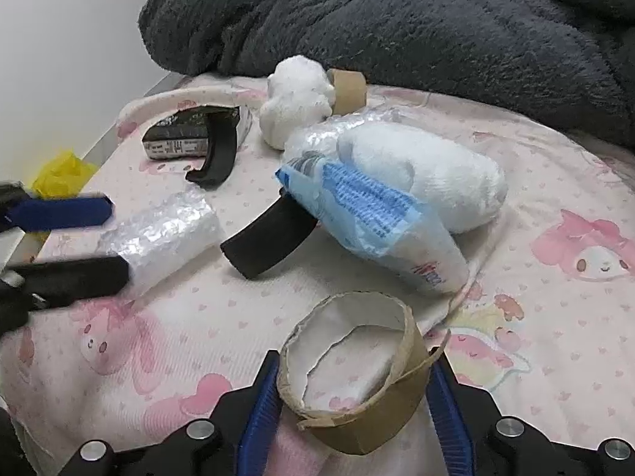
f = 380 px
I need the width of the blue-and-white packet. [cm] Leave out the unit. 2.3
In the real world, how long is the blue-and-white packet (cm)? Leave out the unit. 8.2
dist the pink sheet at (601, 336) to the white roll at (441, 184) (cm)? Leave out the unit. 9.3
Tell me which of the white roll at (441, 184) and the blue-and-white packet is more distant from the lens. white roll
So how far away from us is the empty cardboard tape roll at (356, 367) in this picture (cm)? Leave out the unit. 12.9
